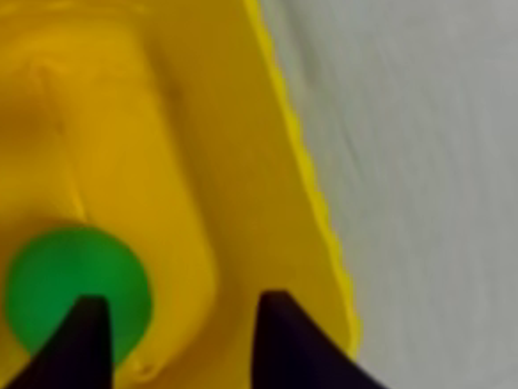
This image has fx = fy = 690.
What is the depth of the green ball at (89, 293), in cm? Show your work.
True span ≈ 6.2 cm
Opposite edges: (8, 282), (152, 303)
Apparent span = √((152 - 8)² + (303 - 282)²) = 146 px
Distance from the camera = focal length · true span / apparent span = 690 · 6.2 / 146 = 29.3 cm
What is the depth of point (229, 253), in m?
0.326
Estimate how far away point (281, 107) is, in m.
0.224
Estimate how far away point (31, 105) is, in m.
0.327
